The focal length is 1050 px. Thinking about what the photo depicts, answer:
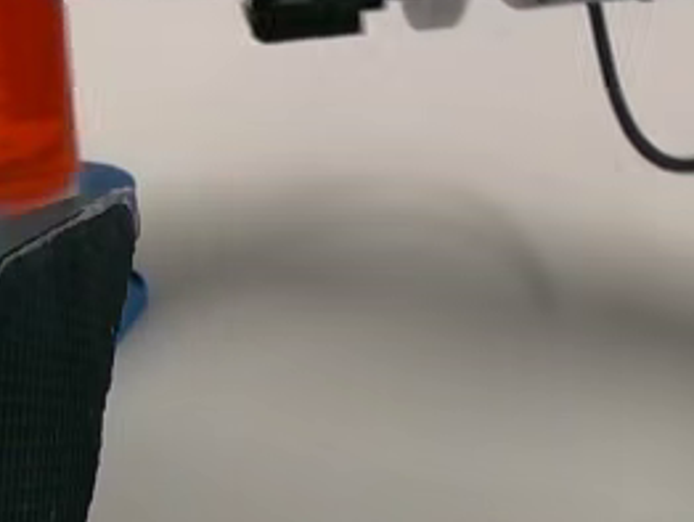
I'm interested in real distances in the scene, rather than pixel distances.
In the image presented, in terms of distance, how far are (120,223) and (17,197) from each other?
199 millimetres

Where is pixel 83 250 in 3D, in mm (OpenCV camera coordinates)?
(-23, -1, 92)

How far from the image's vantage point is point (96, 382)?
0.09 m

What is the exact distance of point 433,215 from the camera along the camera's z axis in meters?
0.40

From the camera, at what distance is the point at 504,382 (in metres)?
0.32

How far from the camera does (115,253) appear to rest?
10.0 cm

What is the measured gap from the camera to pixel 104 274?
9.7cm

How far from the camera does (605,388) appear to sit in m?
0.32

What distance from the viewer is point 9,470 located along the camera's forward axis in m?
0.07

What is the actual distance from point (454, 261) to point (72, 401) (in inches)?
11.56

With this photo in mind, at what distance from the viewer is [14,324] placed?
0.08 metres

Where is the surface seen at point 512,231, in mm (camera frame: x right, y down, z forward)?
(61, -11, 388)

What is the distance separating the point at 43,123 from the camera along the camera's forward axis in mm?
279

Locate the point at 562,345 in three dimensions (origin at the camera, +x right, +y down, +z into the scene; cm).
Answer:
(6.9, 2.7, 33.8)
